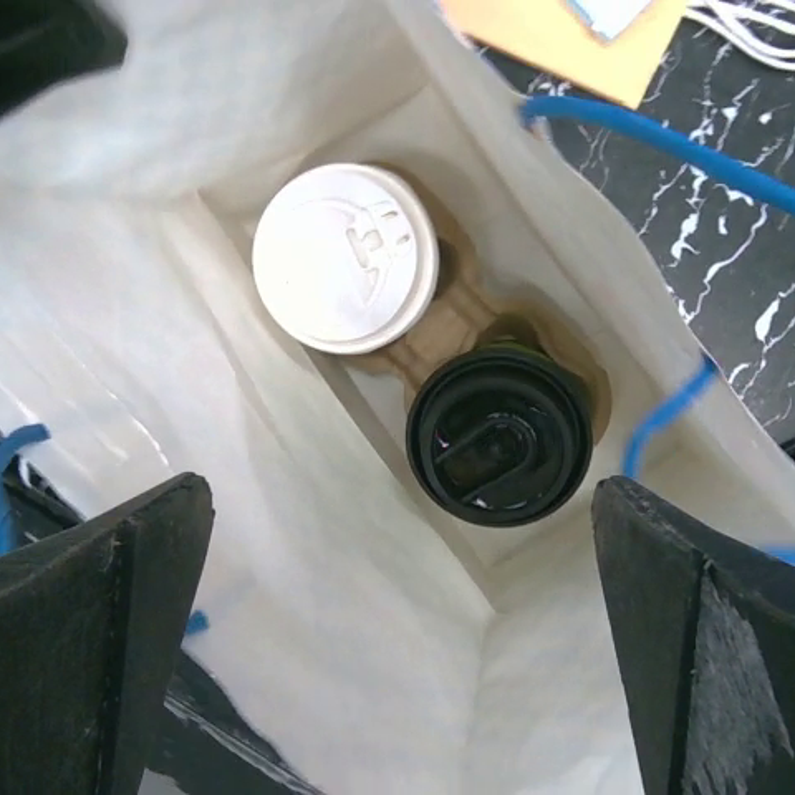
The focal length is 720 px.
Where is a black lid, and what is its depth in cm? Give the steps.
Position in the image: (499, 443)
Endpoints: (408, 435), (590, 435)
Span in pixels = 590 - 408 = 182 px
Actual span ≈ 8.6 cm
Depth = focal length * actual span / span in pixels = 720 * 8.6 / 182 = 34.0 cm
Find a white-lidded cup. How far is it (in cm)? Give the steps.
Position in the image: (343, 236)
Endpoints: (345, 164), (345, 353)
Span in pixels = 353 - 164 = 189 px
Actual span ≈ 8.9 cm
Depth = focal length * actual span / span in pixels = 720 * 8.9 / 189 = 33.9 cm
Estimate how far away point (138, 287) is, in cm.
29.9
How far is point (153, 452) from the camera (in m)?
0.247
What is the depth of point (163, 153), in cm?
30.8
